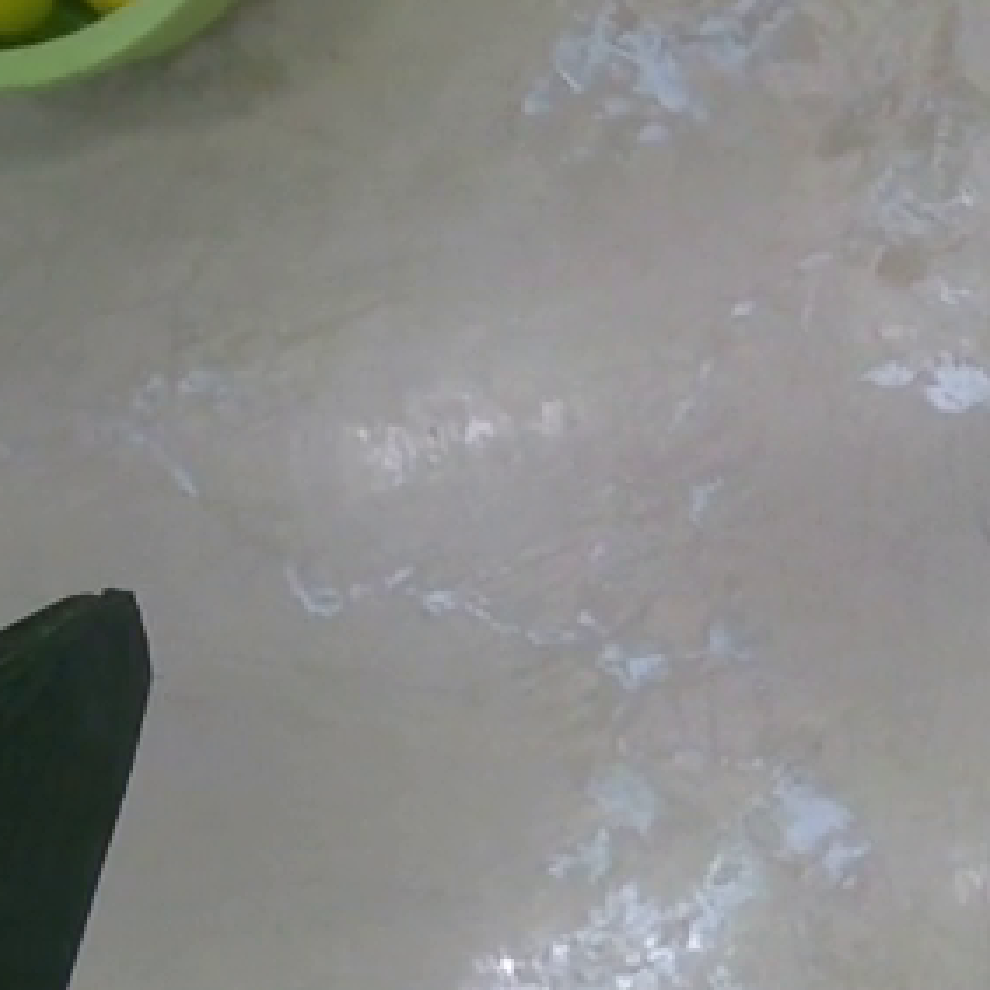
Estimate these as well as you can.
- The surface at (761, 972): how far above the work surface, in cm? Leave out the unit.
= 0.0
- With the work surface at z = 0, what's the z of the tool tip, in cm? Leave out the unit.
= 25.6
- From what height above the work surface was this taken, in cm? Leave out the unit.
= 40.4
